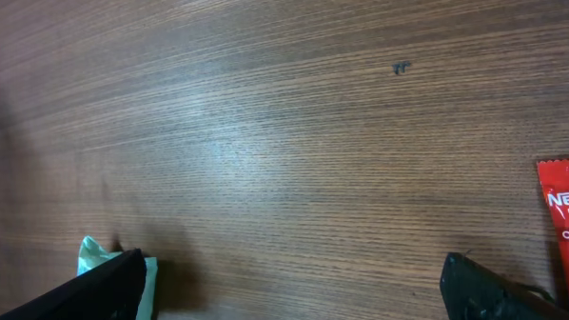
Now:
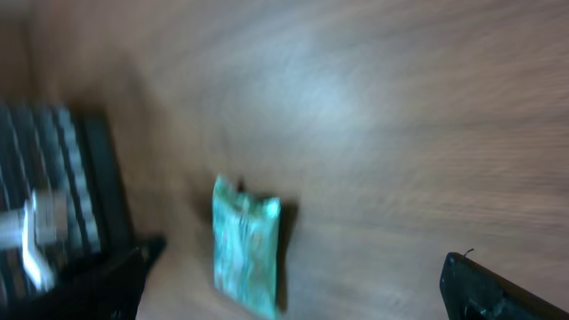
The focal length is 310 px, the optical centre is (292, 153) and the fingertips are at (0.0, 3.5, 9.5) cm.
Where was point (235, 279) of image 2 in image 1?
out of view
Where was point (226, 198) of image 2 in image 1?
[96, 258]
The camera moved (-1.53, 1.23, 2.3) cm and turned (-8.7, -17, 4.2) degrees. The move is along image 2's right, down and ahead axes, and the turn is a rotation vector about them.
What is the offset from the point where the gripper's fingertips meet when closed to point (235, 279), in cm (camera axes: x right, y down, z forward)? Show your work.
Same point in image 1: out of view, so can't triangulate
Depth by eye ≈ 29.4 cm
Right of the camera = (x - centre x) × depth / focal length = (235 - 292) × 29.4 / 310 = -5.4 cm
Down from the camera = (y - centre y) × depth / focal length = (279 - 153) × 29.4 / 310 = 11.9 cm
Offset = (right, down, depth) - fingertips = (-5.4, 11.9, 29.4) - (0.0, 3.5, 9.5) = (-5.4, 8.4, 19.9) cm
Is that point where the fingertips would close? no
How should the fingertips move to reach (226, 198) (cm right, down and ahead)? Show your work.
Same point in image 1: (96, 258)
Lens distortion: small
With the camera's turn undone = (96, 258) rotated by (8.7, 17, -4.2) degrees = (217, 207)
Disparity in x = 217 - 226 = -9 px, too small to triangulate
Depth by eye ≈ 28.9 cm
Right of the camera = (x - centre x) × depth / focal length = (226 - 292) × 28.9 / 310 = -6.2 cm
Down from the camera = (y - centre y) × depth / focal length = (198 - 153) × 28.9 / 310 = 4.2 cm
Offset = (right, down, depth) - fingertips = (-6.2, 4.2, 28.9) - (0.0, 3.5, 9.5) = (-6.2, 0.7, 19.4) cm
Is that point where the fingertips would close? no
